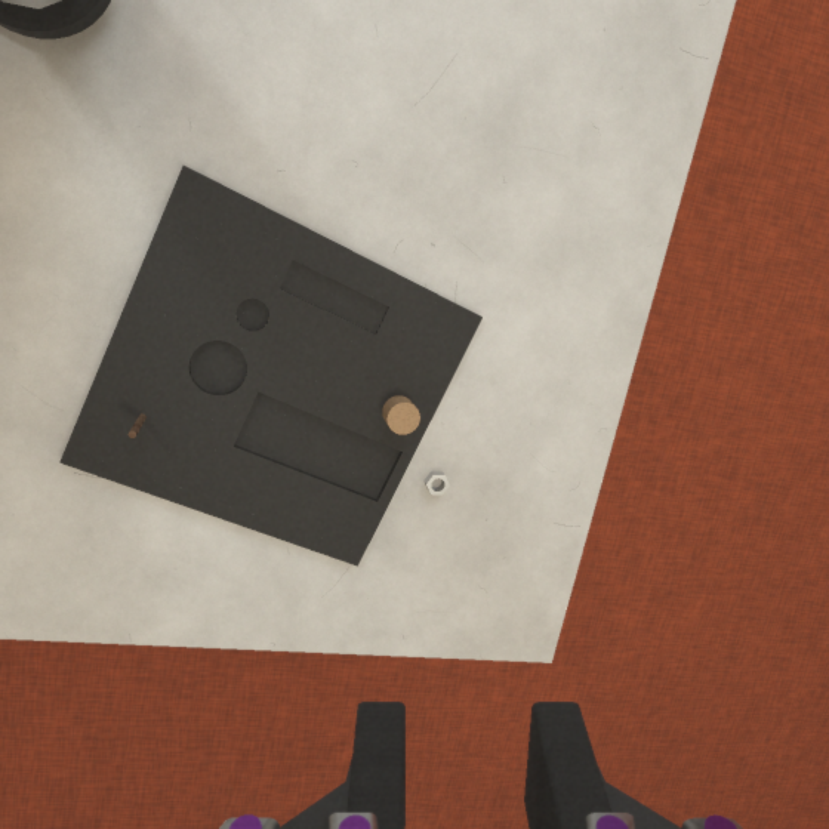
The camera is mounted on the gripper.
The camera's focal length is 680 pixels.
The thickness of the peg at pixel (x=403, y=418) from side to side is 2.3 cm.
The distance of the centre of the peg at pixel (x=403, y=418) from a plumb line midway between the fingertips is 7.2 cm.
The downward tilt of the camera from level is 70°.
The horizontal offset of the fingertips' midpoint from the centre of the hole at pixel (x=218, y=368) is 6.2 cm.
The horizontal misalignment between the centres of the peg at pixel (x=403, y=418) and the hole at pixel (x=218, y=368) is 12.8 cm.
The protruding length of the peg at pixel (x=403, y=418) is 1.9 cm.
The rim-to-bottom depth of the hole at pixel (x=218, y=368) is 0.6 cm.
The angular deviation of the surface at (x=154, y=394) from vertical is 90°.
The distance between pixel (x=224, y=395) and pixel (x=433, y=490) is 16.8 cm.
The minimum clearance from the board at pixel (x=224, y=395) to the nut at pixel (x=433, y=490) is 1.9 cm.
